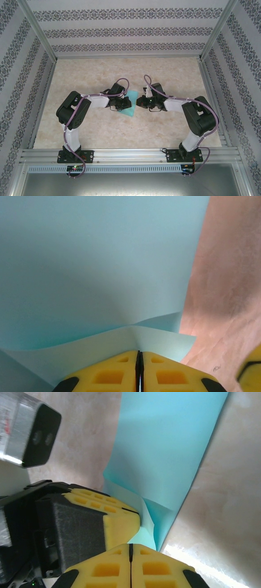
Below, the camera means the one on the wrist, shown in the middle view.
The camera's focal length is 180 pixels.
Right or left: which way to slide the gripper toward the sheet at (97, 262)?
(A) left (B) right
(A)
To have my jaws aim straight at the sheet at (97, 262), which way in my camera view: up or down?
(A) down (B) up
(B)
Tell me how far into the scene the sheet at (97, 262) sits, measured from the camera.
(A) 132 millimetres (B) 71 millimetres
(B)
